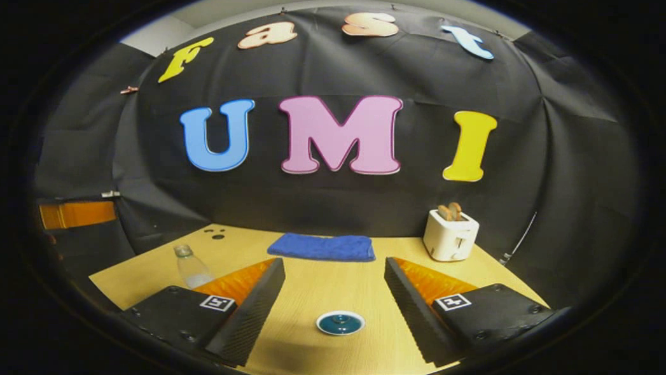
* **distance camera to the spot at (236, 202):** 69.6 centimeters.
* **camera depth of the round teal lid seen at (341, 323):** 28.5 centimeters.
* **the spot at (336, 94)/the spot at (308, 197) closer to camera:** The spot at (336, 94).
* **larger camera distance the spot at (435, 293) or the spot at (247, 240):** The spot at (247, 240).
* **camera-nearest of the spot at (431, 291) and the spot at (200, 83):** The spot at (431, 291).
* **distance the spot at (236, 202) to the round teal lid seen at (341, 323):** 62.1 centimeters.
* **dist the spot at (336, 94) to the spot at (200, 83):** 55.0 centimeters.
